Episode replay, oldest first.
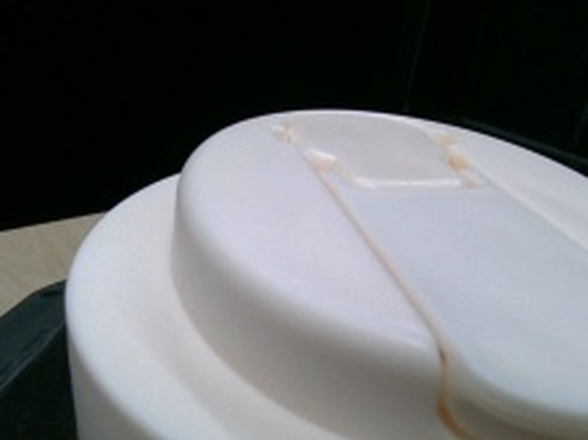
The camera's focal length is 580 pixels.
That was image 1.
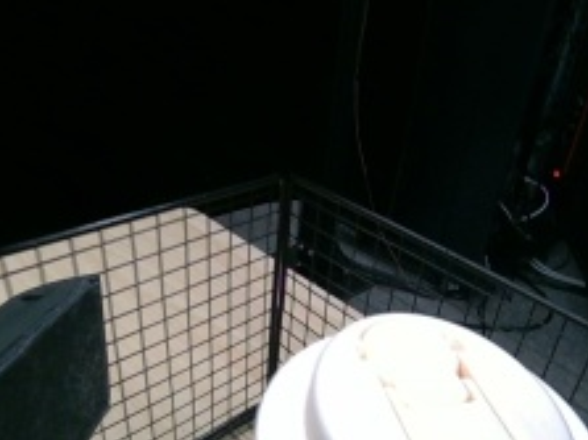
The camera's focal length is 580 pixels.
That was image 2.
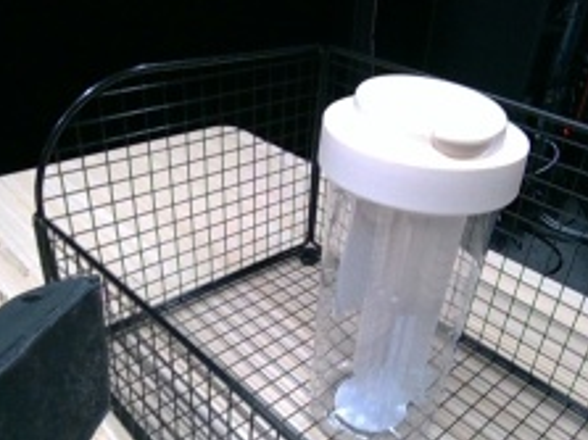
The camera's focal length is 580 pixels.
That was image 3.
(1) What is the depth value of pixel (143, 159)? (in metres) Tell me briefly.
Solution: Somewhere near 0.61 metres.
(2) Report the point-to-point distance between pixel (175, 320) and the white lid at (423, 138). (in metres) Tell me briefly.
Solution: Roughly 0.24 metres.
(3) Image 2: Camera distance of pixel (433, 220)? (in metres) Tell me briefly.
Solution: About 1.60 metres from the camera.
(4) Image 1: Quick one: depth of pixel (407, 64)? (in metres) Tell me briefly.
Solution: Approximately 1.57 metres.
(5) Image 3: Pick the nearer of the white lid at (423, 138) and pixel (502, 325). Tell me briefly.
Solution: The white lid at (423, 138) is nearer the lens.
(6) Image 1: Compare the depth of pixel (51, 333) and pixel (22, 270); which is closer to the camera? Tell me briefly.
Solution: Pixel (51, 333) is closer.
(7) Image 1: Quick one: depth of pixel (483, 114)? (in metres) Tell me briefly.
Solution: Roughly 1.60 metres.
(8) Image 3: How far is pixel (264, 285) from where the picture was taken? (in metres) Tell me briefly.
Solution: 0.42 metres.
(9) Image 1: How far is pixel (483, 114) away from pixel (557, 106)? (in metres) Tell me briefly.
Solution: Roughly 0.20 metres in a straight line.
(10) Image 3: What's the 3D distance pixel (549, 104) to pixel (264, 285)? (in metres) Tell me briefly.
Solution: Straight line: 1.71 metres.
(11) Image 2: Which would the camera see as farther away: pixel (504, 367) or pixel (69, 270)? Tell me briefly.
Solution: Pixel (69, 270).
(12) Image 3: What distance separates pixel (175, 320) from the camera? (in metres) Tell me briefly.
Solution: 0.39 metres, roughly.
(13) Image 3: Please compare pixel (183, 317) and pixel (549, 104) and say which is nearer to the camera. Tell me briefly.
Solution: Closer: pixel (183, 317)
